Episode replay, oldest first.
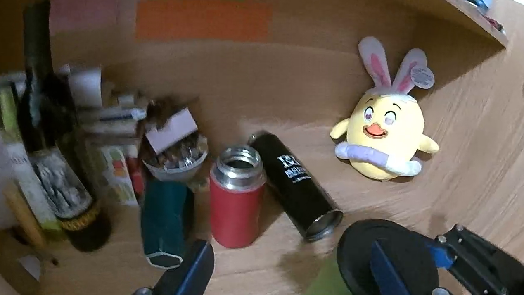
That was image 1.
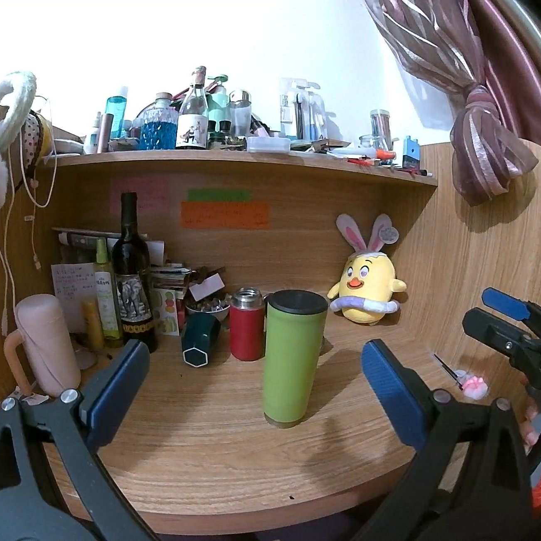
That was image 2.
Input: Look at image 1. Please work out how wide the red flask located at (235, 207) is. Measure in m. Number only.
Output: 0.058
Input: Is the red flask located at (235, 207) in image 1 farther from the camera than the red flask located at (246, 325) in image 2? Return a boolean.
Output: false
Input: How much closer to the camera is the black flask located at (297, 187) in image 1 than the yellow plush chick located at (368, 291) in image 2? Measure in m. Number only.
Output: 0.199
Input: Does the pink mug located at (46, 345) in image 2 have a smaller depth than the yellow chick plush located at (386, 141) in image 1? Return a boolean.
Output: true
